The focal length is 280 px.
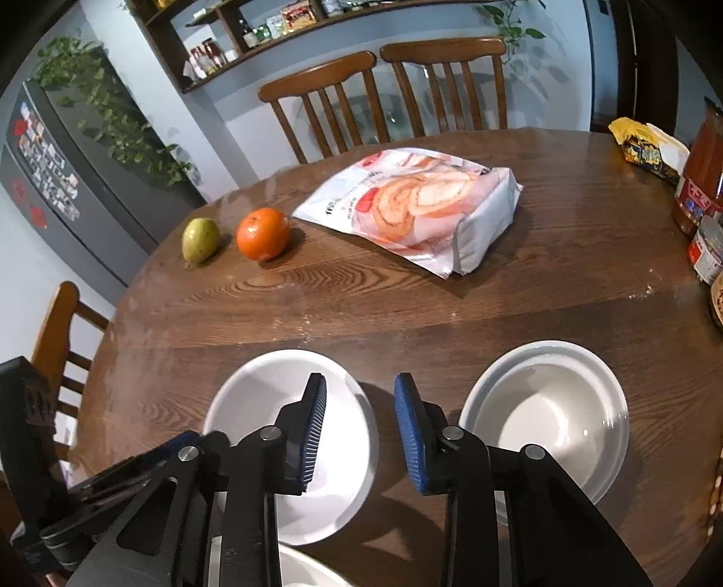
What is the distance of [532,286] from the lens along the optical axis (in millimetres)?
186

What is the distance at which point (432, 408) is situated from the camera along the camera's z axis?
94mm

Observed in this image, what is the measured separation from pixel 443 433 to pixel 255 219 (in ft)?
0.875

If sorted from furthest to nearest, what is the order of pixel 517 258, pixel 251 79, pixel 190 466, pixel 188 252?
pixel 251 79 > pixel 188 252 > pixel 517 258 > pixel 190 466

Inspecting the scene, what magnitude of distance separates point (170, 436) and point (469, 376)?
0.277m

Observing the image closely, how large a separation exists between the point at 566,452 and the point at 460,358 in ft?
0.316

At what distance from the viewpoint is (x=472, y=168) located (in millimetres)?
214

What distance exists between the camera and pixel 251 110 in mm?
953

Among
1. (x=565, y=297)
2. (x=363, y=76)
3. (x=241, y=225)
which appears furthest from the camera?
(x=363, y=76)

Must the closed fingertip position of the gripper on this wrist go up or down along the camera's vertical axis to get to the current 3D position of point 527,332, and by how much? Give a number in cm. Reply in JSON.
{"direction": "up", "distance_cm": 1.9}

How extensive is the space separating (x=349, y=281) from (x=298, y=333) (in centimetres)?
6.3

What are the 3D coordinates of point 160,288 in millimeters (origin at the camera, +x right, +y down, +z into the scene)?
(-322, -32, 367)

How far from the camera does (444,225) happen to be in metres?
0.171

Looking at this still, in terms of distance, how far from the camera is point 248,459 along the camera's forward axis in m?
0.064

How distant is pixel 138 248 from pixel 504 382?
51.25 inches

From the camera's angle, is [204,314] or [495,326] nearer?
[495,326]

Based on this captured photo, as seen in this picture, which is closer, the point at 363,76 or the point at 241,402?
the point at 241,402

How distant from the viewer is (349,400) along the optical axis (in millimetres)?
146

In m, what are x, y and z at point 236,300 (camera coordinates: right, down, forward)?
(-0.134, -0.009, 0.282)

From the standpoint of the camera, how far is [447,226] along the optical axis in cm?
16.9

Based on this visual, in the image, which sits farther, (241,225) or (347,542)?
(241,225)

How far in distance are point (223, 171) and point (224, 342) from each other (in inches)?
46.14

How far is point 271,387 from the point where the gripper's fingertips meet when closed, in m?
0.076

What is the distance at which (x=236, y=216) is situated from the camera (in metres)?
0.397

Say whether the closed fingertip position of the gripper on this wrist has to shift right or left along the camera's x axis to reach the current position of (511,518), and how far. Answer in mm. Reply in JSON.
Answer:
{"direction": "right", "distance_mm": 43}

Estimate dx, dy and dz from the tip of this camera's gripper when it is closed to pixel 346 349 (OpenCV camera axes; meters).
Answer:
(-0.011, -0.005, 0.080)

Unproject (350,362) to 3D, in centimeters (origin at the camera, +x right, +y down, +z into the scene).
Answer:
(-0.7, 4.0, 20.1)
